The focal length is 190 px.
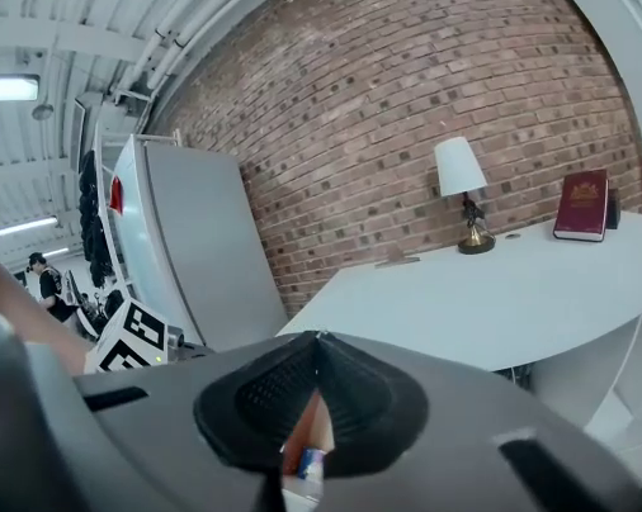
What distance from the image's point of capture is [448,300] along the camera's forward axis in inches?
15.51

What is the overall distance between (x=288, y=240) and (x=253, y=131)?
2.153 feet

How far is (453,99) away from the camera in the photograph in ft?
1.692

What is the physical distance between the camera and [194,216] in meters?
0.671

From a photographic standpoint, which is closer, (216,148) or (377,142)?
(377,142)

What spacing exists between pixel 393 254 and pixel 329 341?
718 millimetres

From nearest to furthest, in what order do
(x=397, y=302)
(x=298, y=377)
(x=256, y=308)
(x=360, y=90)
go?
(x=298, y=377) < (x=397, y=302) < (x=360, y=90) < (x=256, y=308)

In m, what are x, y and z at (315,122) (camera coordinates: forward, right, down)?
(0.763, -0.024, -0.620)

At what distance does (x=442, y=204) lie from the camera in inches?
26.41

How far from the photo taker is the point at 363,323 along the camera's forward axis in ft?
1.446

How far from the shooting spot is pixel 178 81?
40.94 inches

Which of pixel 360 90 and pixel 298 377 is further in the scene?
pixel 360 90

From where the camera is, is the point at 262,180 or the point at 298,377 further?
the point at 262,180

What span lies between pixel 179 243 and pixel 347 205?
0.699 meters

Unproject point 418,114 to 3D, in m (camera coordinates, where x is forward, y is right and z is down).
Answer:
(0.594, 0.392, -0.551)

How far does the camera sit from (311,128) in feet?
2.559

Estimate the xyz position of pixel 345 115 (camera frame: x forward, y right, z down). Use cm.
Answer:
(70.4, 11.2, -60.8)

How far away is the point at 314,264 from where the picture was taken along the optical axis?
993 millimetres

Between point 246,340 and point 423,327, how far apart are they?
735 millimetres

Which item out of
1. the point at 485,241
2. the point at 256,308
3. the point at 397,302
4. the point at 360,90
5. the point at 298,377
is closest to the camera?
the point at 298,377

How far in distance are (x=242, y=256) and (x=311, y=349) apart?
0.861m

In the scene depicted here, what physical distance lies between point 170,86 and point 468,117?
7.554 ft

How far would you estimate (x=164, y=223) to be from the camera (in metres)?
0.552
